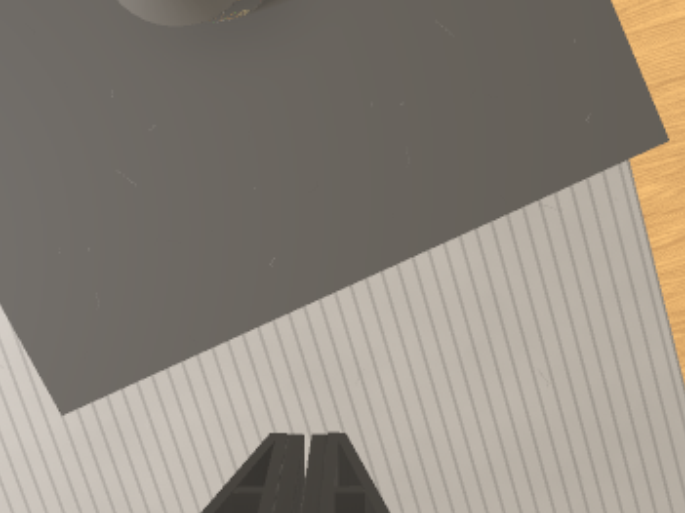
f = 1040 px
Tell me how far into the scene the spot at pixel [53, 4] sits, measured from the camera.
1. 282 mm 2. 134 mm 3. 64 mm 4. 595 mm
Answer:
4
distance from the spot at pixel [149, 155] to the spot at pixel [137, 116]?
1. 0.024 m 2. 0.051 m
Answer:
1
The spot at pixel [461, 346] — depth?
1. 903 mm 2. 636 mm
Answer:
2
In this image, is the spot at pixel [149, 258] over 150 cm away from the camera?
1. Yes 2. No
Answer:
2
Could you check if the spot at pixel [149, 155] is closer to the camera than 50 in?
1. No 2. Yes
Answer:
2
